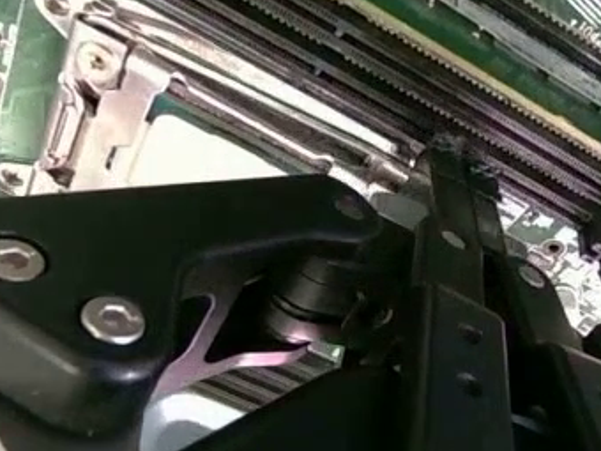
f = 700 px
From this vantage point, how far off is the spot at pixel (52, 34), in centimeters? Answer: 16.1
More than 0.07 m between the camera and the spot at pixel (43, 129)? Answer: yes
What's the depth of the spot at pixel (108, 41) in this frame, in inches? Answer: 6.0
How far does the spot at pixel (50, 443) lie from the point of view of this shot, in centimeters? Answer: 7.2
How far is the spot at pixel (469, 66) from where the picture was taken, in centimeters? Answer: 10.7
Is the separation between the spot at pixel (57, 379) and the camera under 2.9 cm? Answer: no
